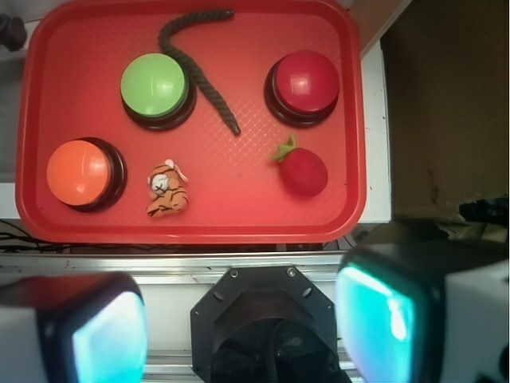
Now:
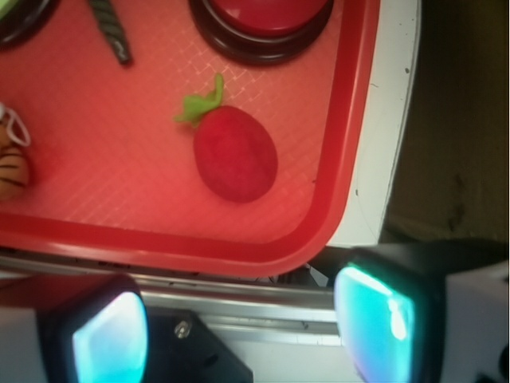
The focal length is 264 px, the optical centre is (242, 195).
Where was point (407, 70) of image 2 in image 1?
[383, 117]
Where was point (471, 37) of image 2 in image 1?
[417, 91]
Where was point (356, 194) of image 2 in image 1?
[371, 189]
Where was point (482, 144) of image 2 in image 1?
[436, 148]
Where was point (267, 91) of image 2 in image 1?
[311, 139]
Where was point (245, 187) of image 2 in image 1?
[314, 185]
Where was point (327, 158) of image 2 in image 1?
[350, 169]
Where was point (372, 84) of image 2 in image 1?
[366, 128]
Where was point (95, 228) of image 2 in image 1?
[224, 226]
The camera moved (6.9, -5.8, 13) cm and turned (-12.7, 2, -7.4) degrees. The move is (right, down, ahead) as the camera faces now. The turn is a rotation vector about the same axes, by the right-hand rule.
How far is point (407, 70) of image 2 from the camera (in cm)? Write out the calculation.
In image 1: (383, 117)
Lens distortion: too large to triangulate
Depth by eye ≈ 17.3 cm
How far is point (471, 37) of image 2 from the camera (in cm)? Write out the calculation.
In image 1: (417, 91)
Lens distortion: too large to triangulate
Depth by eye ≈ 16.3 cm
